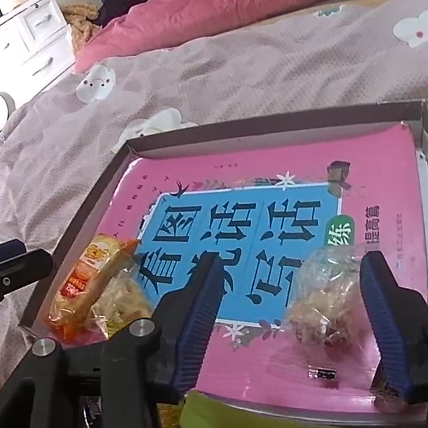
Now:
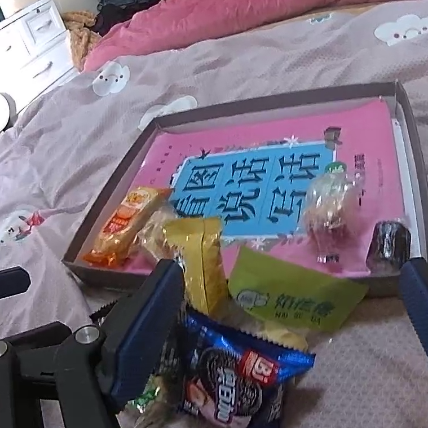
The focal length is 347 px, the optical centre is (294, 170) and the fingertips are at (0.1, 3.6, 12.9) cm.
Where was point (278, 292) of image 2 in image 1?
out of view
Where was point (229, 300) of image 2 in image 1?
out of view
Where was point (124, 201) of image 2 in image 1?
[83, 255]
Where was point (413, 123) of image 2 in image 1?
out of view
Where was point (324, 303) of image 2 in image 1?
out of view
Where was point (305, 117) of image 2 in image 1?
[305, 145]
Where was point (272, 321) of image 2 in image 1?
out of view
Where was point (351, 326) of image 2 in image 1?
out of view
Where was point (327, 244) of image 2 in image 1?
[320, 355]
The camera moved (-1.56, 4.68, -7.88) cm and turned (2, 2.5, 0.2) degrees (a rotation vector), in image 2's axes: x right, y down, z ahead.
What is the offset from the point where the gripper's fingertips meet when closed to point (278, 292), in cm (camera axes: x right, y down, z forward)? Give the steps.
Match in image 1: out of view, so can't triangulate
Depth ~ 18.6 cm
Right of the camera ~ -0.9 cm
Down from the camera ~ 6.8 cm
From the fingertips = (right, down, depth) - fingertips = (-0.9, 6.8, 18.6) - (0.1, 3.6, 12.9) = (-1.0, 3.2, 5.7) cm
Is that point where the fingertips would close? no
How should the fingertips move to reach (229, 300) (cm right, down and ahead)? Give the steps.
Match in image 1: out of view, so can't triangulate
Depth ~ 20.1 cm
Right of the camera ~ -4.0 cm
Down from the camera ~ 8.0 cm
From the fingertips = (right, down, depth) - fingertips = (-4.0, 8.0, 20.1) - (0.1, 3.6, 12.9) = (-4.1, 4.4, 7.2) cm
Is that point where the fingertips would close? no
